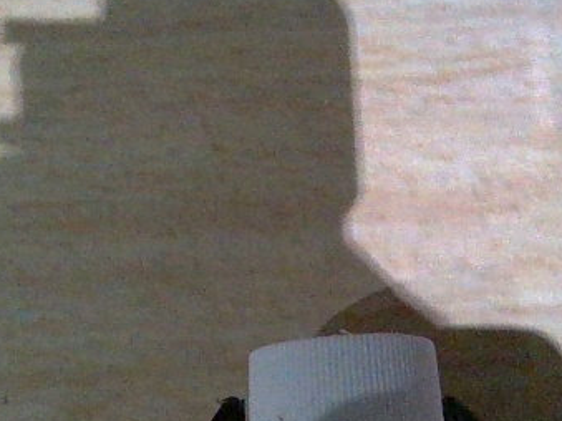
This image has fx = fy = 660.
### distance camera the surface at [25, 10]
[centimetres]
About 12.4 centimetres.

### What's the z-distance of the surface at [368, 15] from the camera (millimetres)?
121 millimetres, roughly.

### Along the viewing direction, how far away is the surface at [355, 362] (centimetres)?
8.2 centimetres or so.

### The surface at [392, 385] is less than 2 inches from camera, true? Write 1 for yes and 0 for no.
0

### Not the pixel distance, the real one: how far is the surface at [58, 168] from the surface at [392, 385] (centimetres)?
The distance is about 7.2 centimetres.

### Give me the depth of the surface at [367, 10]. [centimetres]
Maybe 12.2 centimetres.

